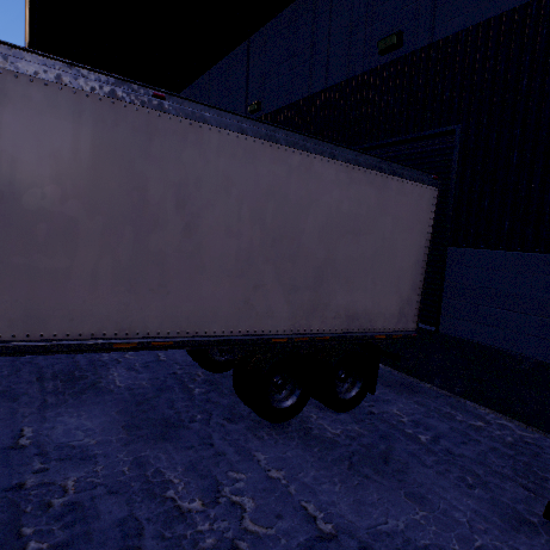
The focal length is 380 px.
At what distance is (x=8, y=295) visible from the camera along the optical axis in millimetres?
3422

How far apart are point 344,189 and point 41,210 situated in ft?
12.8

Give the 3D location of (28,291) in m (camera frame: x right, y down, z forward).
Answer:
(-2.41, 0.16, 3.51)

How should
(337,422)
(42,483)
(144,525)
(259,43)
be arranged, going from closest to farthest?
(144,525) < (42,483) < (337,422) < (259,43)

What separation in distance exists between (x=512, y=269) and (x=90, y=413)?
6494 mm

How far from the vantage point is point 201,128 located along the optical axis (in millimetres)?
4283

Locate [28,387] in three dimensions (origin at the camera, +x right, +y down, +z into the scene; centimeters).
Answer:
(-390, 176, 567)

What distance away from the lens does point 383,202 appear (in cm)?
610

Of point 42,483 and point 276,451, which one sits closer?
point 42,483

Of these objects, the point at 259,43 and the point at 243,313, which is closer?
the point at 243,313

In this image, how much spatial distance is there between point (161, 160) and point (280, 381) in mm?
3450

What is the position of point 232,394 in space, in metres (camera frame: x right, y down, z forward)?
(-0.75, 2.02, 6.42)

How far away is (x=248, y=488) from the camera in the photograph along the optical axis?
4062 millimetres

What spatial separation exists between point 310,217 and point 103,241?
2762 millimetres

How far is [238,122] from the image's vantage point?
4528 millimetres

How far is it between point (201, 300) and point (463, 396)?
4.88 metres

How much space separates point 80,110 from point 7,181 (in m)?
0.97

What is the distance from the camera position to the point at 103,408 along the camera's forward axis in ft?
17.5

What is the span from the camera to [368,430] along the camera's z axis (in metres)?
5.79

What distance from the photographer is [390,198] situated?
618cm

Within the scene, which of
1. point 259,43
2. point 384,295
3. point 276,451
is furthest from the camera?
point 259,43

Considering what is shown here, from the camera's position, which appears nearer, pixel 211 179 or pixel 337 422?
pixel 211 179

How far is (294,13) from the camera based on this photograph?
10045 mm
